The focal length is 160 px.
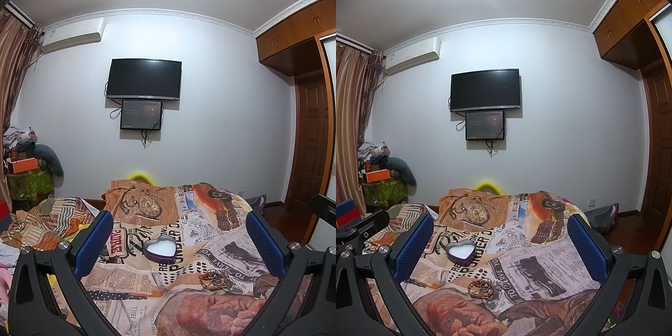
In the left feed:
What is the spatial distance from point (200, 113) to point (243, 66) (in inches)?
35.28

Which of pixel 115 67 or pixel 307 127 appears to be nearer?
pixel 115 67

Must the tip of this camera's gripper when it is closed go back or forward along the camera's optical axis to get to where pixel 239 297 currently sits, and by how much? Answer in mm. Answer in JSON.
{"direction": "forward", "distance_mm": 72}

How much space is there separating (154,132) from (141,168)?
1.294 feet

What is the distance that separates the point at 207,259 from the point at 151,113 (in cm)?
136.6

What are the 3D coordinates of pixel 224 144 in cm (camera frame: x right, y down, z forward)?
(63.4, -26.1, 168.9)

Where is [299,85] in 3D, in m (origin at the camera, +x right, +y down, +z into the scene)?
(1.867, -1.204, 1.446)

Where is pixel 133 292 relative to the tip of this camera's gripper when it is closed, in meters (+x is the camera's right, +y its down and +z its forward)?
(-0.092, 0.244, 0.138)

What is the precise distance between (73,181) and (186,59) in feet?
6.010

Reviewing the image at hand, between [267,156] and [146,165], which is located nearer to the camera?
[146,165]

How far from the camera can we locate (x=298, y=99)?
1.522 metres

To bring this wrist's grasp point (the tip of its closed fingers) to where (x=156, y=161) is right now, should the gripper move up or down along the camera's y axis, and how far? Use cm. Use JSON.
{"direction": "up", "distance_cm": 10.2}

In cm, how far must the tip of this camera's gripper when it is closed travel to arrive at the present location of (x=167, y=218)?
66.9

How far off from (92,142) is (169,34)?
1.505 meters

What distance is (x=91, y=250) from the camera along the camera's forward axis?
0.076m

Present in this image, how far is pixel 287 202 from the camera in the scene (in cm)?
180.3

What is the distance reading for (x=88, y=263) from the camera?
0.069 metres

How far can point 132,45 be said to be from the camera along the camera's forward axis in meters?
1.340

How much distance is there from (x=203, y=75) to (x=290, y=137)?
61.05 inches

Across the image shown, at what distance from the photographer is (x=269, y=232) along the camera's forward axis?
74 mm

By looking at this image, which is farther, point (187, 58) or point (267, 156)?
point (267, 156)

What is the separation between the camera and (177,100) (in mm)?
1533

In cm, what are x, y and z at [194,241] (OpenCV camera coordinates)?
(8.4, 24.6, 48.6)

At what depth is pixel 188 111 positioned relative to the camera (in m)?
1.569
